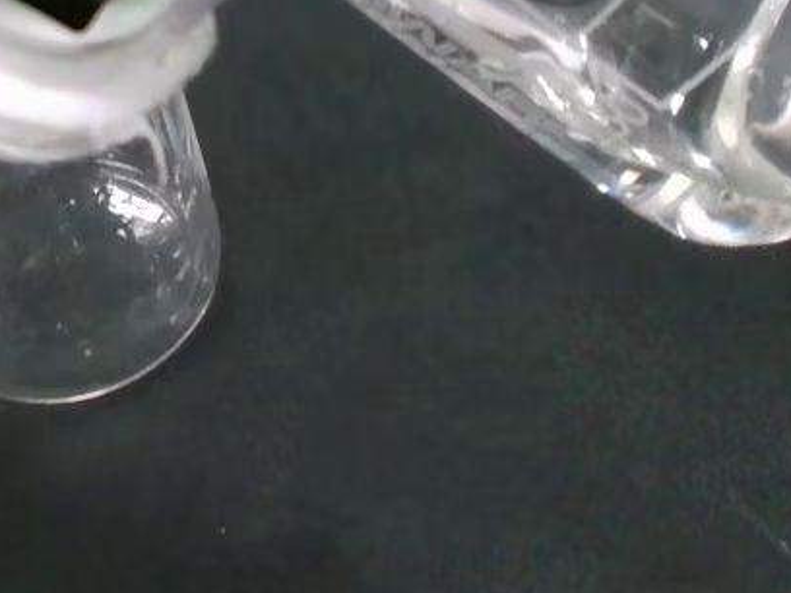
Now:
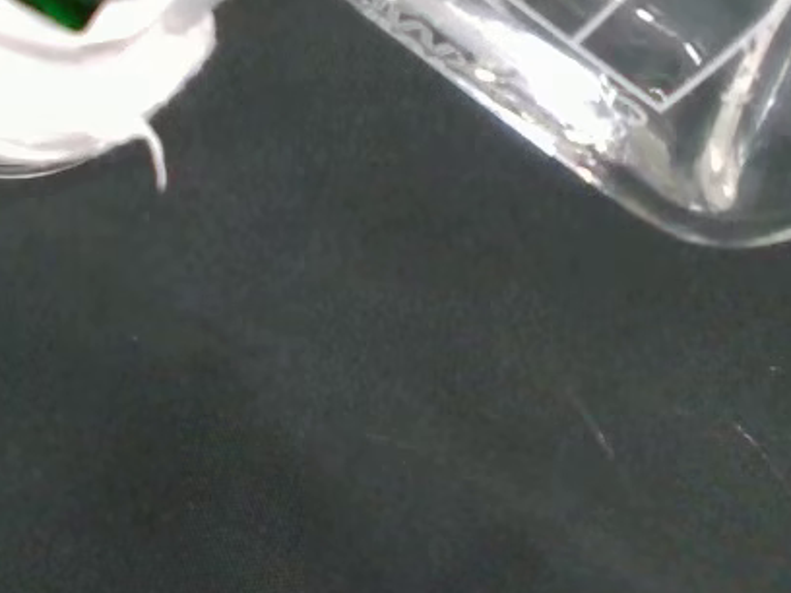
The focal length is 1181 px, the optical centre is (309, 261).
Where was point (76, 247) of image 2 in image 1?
[159, 450]
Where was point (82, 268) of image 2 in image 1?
[167, 470]
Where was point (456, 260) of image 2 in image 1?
[564, 380]
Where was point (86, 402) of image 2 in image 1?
out of view
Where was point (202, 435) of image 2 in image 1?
out of view
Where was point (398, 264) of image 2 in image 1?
[499, 398]
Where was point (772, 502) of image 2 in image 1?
out of view
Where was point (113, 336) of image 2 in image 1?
[205, 532]
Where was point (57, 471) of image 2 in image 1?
out of view
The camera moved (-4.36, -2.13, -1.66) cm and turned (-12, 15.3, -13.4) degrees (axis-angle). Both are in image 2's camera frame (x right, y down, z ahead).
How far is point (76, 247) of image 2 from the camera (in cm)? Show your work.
Same point in image 1: (159, 450)
Lens distortion: small
Corrected for the turn = (159, 450) rotated by (12, -15.3, 13.4) degrees = (-190, 125)
Parallax in x = -190 - 76 = -266 px
Pixels from centre = -190 - 309 = -499 px
Depth = (focal length · move right - pixels from centre · move ahead) / parallax = (1181 · (-4.36) - (-499) · (-1.66)) / (-266) = (-5149.16 - 828.34) / (-266) = -5977.5 / (-266) = 22.5 cm
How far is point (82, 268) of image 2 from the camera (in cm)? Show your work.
Same point in image 1: (167, 470)
Lens distortion: small
Corrected for the turn = (167, 470) rotated by (12, -15.3, 13.4) degrees = (-185, 148)
Parallax in x = -185 - 82 = -267 px
Pixels from centre = -185 - 309 = -494 px
Depth = (focal length · move right - pixels from centre · move ahead) / parallax = (1181 · (-4.36) - (-494) · (-1.66)) / (-267) = (-5149.16 - 820.04) / (-267) = -5969.2 / (-267) = 22.4 cm
